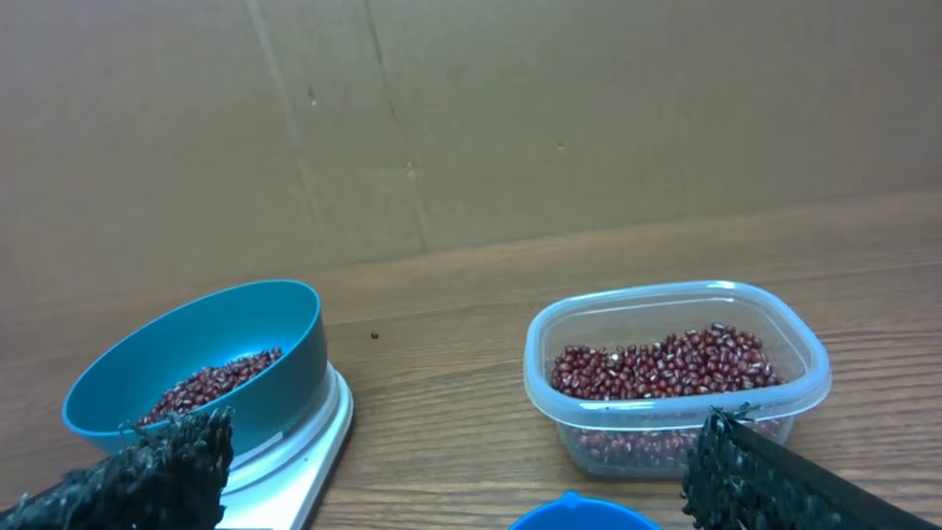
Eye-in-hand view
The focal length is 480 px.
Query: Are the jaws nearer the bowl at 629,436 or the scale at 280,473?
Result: the bowl
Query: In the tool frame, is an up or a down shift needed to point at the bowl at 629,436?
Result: down
